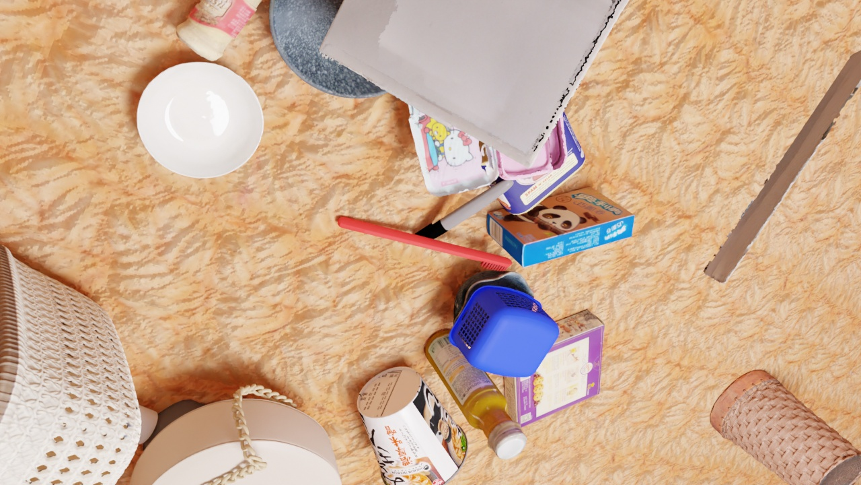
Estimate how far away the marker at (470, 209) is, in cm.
68.1
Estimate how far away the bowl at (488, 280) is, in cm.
77.3
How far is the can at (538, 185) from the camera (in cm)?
68.7
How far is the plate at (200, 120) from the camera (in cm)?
54.6
